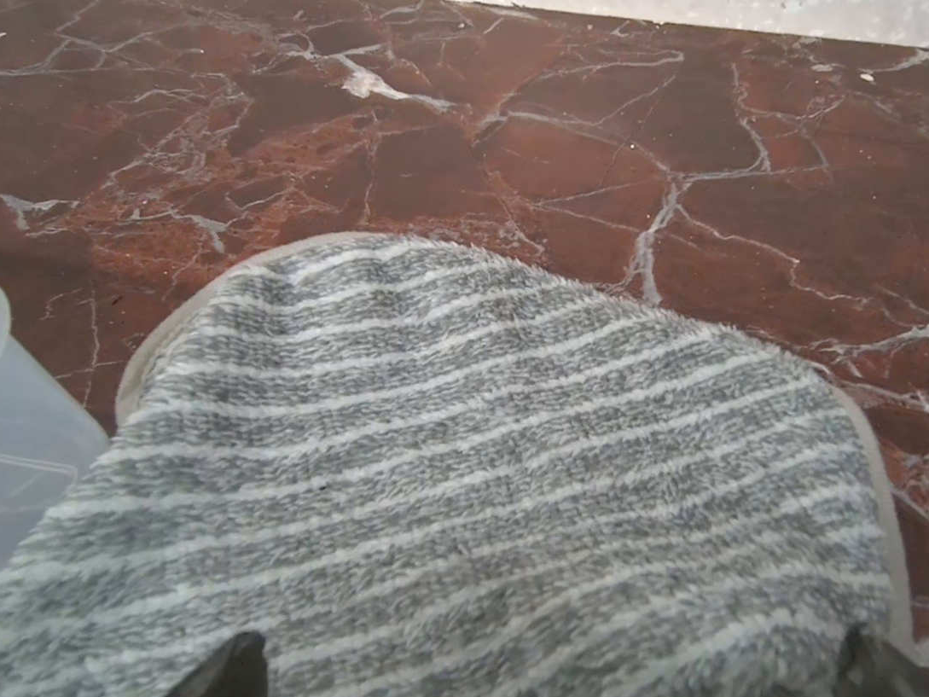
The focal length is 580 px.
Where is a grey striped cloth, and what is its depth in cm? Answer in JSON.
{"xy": [526, 500], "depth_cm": 17.1}
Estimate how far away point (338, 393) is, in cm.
18.8
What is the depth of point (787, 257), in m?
0.25
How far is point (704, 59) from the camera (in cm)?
34.8
